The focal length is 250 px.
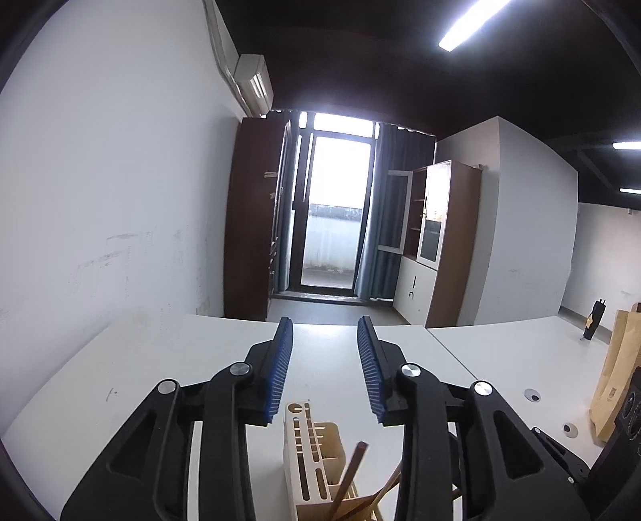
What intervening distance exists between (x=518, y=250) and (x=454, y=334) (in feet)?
5.659

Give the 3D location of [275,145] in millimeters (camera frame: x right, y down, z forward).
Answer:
(-418, -1035, 1925)

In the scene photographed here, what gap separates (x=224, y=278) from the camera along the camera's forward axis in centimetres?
216.9

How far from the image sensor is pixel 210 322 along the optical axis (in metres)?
0.782

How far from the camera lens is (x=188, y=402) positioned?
0.202 feet

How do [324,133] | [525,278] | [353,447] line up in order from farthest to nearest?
[324,133], [525,278], [353,447]

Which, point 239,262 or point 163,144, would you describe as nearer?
point 163,144

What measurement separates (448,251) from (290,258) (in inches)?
77.49

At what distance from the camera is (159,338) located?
60.8cm

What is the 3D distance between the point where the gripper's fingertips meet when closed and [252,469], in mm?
370

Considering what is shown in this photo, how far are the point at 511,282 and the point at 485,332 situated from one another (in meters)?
1.535

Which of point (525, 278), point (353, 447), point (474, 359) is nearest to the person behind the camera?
point (353, 447)

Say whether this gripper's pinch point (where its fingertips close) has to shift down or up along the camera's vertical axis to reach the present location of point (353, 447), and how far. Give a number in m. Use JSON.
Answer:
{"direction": "down", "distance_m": 0.304}

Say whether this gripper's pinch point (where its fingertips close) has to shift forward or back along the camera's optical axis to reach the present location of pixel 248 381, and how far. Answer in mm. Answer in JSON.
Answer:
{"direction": "back", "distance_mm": 58}

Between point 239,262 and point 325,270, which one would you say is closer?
point 239,262

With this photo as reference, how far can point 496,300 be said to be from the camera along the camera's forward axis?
190.7cm

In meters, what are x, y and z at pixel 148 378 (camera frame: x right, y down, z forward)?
(-0.423, 0.274, 0.436)

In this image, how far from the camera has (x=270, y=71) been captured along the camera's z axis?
1.933 meters

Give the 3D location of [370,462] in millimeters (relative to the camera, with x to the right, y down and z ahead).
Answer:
(83, 348, 326)

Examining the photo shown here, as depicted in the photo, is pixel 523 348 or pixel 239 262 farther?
pixel 239 262

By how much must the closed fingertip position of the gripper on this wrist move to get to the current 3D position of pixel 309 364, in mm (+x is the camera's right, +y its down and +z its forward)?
(-38, 230, 492)

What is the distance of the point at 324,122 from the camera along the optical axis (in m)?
2.898

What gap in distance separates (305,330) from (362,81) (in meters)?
2.629

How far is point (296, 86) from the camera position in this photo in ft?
7.202

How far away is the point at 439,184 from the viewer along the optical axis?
209.5 centimetres

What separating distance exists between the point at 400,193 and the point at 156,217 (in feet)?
8.653

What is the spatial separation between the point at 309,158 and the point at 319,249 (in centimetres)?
123.2
